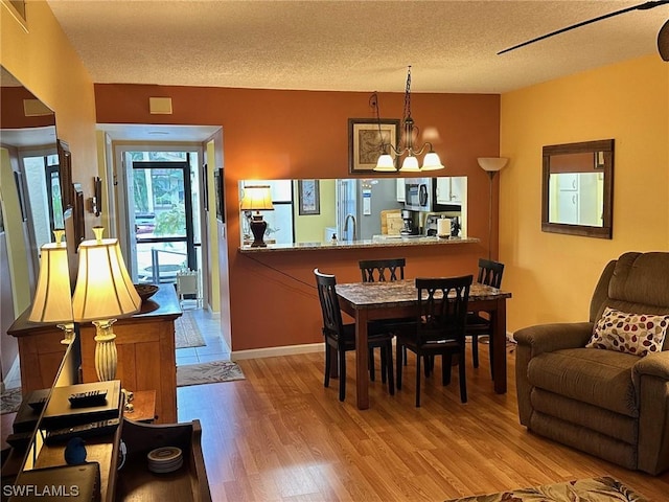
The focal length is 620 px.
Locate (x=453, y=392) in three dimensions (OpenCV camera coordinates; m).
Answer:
(0.90, 1.08, 4.73)

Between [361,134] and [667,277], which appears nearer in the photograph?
[667,277]

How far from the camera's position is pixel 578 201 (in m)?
5.16

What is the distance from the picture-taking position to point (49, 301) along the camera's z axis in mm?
1819

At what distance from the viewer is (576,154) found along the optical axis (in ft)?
16.8

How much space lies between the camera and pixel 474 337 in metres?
5.05

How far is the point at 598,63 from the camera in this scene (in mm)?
4676

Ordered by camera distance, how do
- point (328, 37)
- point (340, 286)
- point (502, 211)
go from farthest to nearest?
point (502, 211)
point (340, 286)
point (328, 37)

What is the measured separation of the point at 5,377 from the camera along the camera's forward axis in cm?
127

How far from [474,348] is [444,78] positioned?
229 cm

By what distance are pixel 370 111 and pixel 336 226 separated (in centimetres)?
246

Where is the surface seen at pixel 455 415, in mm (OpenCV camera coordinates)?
(827, 1128, 4262)

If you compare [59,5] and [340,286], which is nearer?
[59,5]

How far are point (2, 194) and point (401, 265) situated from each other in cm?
426

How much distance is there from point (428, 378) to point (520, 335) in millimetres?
1321

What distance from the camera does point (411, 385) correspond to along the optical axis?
4902 millimetres

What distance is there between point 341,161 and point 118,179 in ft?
9.56

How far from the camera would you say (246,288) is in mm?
5660

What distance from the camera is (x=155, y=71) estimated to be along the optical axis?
4586mm

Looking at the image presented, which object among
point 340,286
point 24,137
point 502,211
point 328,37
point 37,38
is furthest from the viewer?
point 502,211

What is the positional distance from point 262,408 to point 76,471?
2.97 m

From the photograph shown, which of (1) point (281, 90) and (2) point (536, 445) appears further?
(1) point (281, 90)

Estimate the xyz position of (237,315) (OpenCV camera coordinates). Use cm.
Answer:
(-88, 58, 565)
